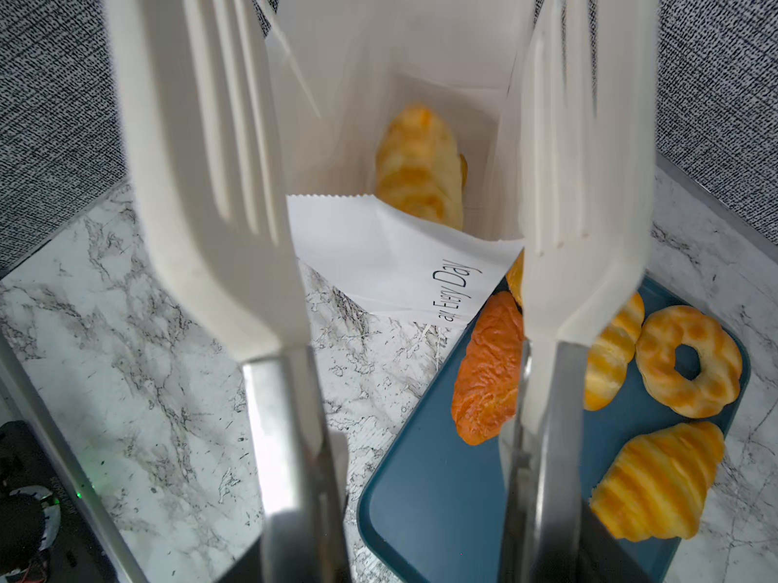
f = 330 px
In the camera picture, the vertical way to aim at the glossy golden croissant near <647, 499> is down.
To bring the tool in line with the pastry near <673, 326>, nudge it right.
The gripper's remaining advance to be level with the glossy golden croissant near <647, 499> is 0.112 meters.
To reach the glossy golden croissant near <647, 499>, the hand has to go right.
